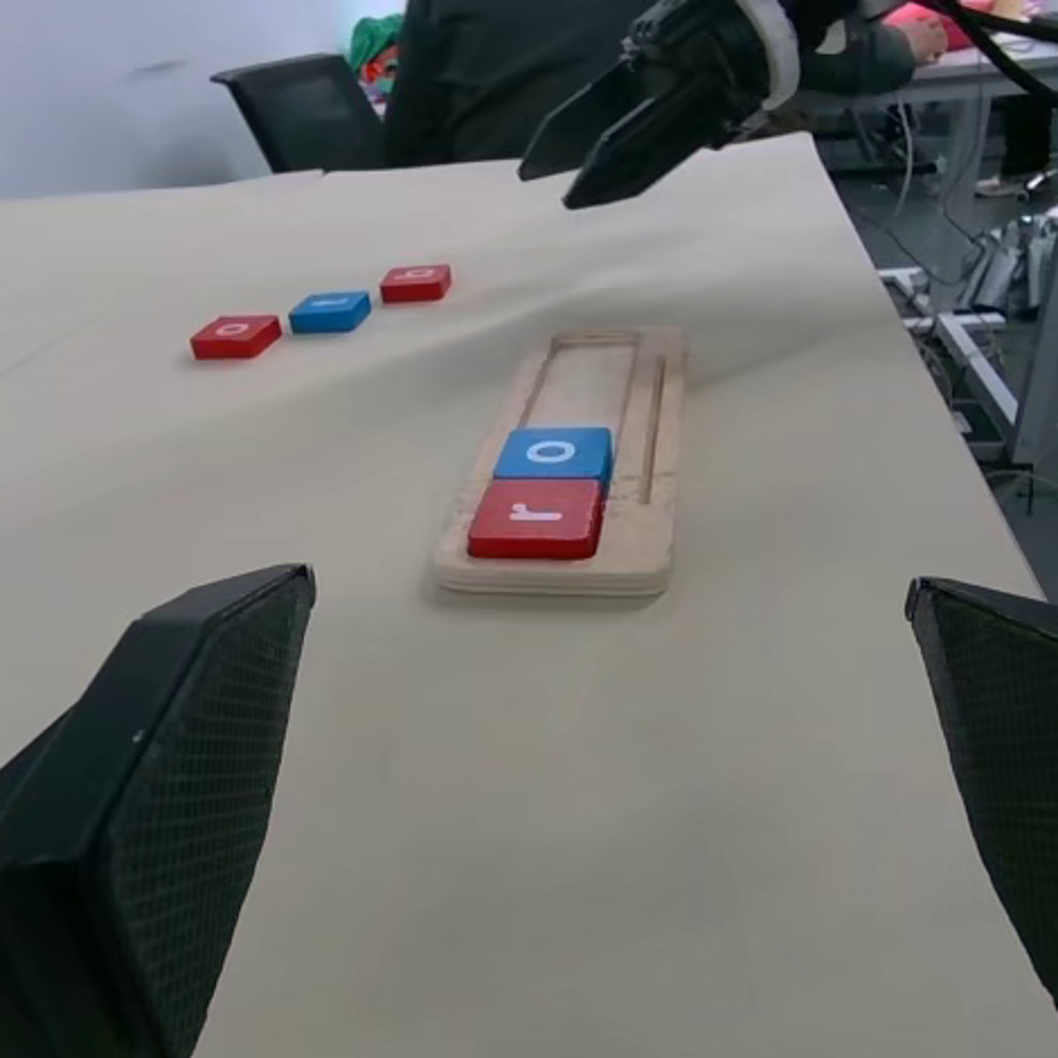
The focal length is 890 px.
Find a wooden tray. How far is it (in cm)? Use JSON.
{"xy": [615, 381], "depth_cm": 31.6}
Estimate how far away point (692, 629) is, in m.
0.206
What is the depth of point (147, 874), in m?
0.061
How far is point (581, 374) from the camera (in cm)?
32.6
